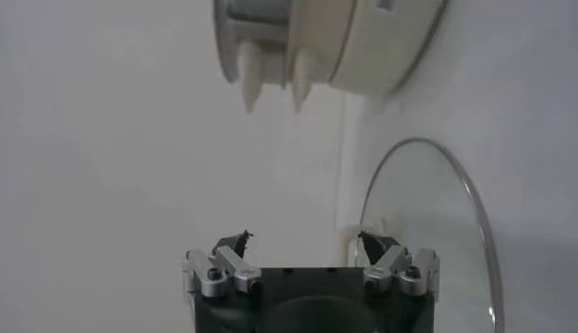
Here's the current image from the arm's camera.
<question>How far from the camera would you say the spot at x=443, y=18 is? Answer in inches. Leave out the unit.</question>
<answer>11</answer>
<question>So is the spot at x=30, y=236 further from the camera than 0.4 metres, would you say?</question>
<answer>Yes.</answer>
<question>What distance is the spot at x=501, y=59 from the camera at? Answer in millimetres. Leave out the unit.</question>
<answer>209</answer>
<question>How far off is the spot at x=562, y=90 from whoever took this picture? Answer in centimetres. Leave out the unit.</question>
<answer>16</answer>
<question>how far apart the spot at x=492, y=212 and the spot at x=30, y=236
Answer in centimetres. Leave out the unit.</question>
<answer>75</answer>
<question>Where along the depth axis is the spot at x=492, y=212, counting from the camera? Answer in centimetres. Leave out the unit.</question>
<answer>20</answer>
